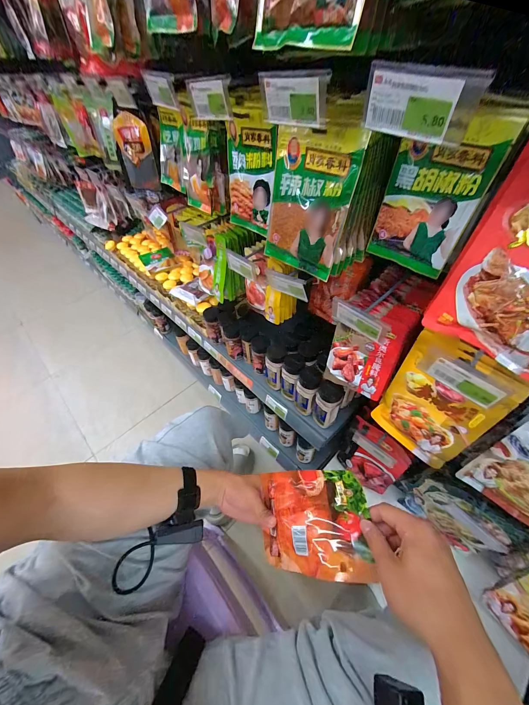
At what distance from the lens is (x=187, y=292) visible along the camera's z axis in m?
0.871

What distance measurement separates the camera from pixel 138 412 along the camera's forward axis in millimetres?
1364

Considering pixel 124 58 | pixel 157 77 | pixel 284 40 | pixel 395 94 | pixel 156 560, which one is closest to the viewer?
pixel 395 94

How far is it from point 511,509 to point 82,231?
2072 millimetres

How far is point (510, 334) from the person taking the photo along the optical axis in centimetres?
31.5

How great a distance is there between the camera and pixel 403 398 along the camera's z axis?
1.603ft

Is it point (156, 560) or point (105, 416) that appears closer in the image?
point (156, 560)

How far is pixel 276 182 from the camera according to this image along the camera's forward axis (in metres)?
0.449

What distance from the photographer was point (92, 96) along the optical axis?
681mm

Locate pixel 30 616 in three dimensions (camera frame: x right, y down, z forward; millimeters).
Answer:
(-282, 318, 310)

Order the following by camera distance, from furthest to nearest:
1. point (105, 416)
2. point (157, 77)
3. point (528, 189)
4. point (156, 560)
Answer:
point (105, 416), point (157, 77), point (156, 560), point (528, 189)

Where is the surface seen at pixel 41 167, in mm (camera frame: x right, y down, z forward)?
(-1381, -1142, 1670)

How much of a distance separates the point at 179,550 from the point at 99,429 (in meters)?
1.152

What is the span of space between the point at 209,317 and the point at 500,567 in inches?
39.30

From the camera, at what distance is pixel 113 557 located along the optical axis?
37.2 centimetres

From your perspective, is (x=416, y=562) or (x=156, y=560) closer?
(x=416, y=562)

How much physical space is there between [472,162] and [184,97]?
1.645 feet

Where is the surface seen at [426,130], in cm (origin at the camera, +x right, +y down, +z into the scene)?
(14.2, -19.4, 23.1)

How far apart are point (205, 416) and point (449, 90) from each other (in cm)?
55.4

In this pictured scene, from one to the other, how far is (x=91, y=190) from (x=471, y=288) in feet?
5.110

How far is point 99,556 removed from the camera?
0.366 m

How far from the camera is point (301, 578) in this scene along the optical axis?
31.49 inches

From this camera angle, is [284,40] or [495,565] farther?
[495,565]
